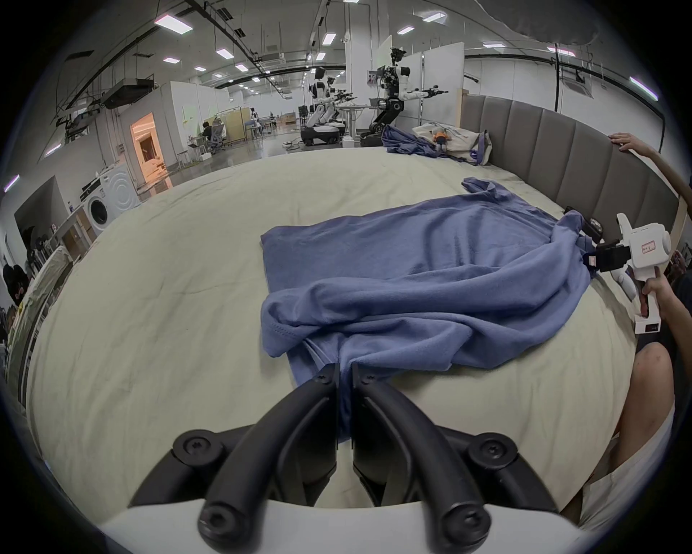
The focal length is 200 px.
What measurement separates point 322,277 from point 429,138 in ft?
2.943

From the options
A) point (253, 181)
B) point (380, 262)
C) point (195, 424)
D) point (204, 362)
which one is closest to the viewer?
point (195, 424)

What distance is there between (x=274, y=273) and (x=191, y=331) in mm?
114

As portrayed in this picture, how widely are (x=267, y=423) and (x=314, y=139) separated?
4.156 meters

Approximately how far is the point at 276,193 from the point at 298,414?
435mm

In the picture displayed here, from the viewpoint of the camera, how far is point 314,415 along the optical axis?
67 millimetres

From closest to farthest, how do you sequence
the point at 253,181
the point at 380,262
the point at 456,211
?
the point at 380,262 < the point at 456,211 < the point at 253,181

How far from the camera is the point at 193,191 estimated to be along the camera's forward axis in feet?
1.753

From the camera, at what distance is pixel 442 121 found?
6.814ft

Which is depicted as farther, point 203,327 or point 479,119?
point 479,119

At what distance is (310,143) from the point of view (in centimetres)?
325.7

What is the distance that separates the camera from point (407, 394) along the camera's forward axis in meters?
0.132

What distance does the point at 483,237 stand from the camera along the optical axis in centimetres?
26.5

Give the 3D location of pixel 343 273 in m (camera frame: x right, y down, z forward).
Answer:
(-0.003, -0.005, 0.222)

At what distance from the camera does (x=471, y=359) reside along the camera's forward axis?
5.43 inches

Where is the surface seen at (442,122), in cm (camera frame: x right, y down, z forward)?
(132.5, -213.2, 207.0)

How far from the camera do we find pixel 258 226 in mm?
307

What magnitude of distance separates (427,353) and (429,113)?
3511 mm

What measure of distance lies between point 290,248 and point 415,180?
37.3 centimetres

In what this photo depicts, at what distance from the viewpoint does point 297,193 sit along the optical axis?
1.311 feet

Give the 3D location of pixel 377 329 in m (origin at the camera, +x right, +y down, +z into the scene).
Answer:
(0.024, 0.039, 0.152)

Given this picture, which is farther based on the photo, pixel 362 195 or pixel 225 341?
pixel 362 195

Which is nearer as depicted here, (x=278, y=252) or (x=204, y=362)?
(x=204, y=362)
